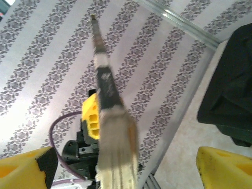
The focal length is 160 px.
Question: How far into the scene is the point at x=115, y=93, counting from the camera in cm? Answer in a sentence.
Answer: The z-distance from the camera to the point at x=115, y=93 is 6.3 cm.

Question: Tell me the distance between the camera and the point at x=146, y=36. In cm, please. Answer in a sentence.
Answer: The distance between the lens and the point at x=146, y=36 is 76.7 cm.

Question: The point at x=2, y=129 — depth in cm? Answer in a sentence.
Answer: In this image, the depth of the point at x=2, y=129 is roughly 67.2 cm.

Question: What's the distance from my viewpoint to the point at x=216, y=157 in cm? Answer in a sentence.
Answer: From where the picture was taken, the point at x=216, y=157 is about 7.5 cm away.

